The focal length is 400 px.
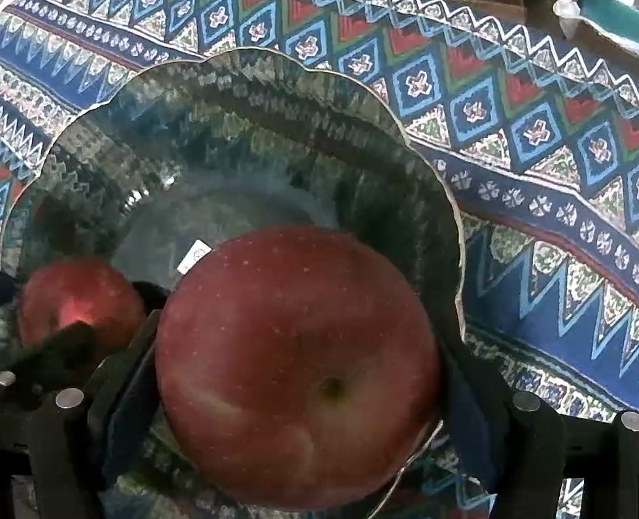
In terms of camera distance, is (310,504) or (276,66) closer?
(310,504)

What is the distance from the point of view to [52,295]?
15.5 centimetres

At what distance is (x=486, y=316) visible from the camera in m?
0.165

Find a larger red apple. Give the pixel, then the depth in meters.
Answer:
[296,370], 0.078 meters

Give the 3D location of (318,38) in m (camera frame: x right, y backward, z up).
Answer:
(0.001, -0.218, 0.133)

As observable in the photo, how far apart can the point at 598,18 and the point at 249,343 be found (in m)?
0.374

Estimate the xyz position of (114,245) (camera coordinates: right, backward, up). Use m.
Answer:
(-0.123, -0.221, 0.006)

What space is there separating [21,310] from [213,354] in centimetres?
14.6

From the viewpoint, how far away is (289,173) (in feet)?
0.641

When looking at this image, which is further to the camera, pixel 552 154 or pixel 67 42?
pixel 67 42

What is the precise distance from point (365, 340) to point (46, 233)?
21.0 centimetres

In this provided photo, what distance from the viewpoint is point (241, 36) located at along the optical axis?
9.01 inches

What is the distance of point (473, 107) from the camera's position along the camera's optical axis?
195mm

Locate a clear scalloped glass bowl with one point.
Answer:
(453, 213)

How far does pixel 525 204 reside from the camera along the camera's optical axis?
171mm

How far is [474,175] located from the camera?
0.188 metres

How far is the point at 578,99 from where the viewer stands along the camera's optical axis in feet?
0.567

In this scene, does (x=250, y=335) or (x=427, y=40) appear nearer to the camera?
(x=250, y=335)

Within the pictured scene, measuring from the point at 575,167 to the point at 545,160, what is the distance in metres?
0.017
